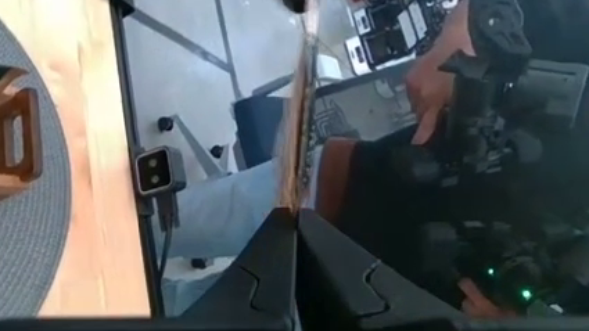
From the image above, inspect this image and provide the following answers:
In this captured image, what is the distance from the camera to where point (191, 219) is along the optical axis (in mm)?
992

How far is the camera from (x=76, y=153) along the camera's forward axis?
1.374ft

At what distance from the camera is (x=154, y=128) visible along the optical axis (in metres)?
1.788

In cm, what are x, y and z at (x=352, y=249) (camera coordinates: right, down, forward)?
(1.0, 1.5, 8.2)

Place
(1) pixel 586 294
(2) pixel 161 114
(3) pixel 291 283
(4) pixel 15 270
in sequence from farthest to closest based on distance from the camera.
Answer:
(2) pixel 161 114
(1) pixel 586 294
(4) pixel 15 270
(3) pixel 291 283

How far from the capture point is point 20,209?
345mm

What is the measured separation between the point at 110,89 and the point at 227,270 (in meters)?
0.472

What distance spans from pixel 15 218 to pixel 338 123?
155.0cm

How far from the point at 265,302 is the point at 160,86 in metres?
1.983

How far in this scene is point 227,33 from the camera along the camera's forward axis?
2736mm

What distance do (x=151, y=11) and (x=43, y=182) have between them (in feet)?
6.143

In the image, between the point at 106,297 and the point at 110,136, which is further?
the point at 110,136

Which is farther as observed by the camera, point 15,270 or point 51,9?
point 51,9

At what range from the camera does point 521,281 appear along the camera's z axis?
51.0 cm

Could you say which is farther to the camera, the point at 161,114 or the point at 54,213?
the point at 161,114

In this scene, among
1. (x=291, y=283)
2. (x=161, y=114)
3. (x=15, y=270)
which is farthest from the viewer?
(x=161, y=114)

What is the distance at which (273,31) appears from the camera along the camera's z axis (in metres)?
3.501

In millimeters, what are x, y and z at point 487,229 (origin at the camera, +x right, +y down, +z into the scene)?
(223, 74, 548)

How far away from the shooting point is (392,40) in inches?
188.41

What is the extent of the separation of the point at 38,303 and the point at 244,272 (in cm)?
34.1

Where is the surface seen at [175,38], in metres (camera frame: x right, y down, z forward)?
(-0.592, -0.630, 2.153)

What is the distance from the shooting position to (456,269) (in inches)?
21.79

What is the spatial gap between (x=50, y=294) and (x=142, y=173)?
0.160m
